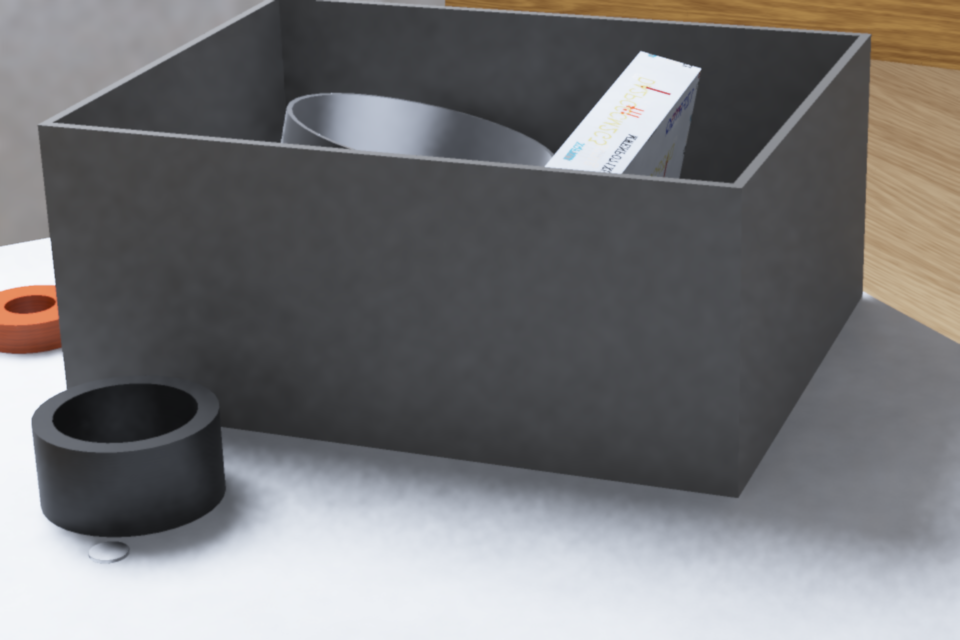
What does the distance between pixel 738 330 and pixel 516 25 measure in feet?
1.237

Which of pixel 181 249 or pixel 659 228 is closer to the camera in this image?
pixel 659 228

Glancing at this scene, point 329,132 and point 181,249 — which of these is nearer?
point 181,249

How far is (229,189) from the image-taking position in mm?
1237

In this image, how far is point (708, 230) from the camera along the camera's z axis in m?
1.144

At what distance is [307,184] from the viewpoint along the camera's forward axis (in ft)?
3.998

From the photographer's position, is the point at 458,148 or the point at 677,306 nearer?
the point at 677,306

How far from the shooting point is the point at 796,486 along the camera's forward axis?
3.950ft

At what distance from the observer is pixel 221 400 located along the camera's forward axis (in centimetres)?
129.0

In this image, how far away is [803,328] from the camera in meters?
1.298

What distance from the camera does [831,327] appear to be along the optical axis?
1.371 meters

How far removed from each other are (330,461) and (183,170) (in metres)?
0.177

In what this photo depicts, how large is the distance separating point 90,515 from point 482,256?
0.241 m

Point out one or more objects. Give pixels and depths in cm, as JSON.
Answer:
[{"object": "coin", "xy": [109, 552], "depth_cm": 115.5}]

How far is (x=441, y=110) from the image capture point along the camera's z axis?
149.0cm

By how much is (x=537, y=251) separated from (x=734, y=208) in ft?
0.359

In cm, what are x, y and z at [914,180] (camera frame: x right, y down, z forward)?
(74.5, -23.9, 393.3)

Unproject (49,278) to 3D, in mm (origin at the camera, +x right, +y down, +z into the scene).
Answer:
(-286, -28, 1527)
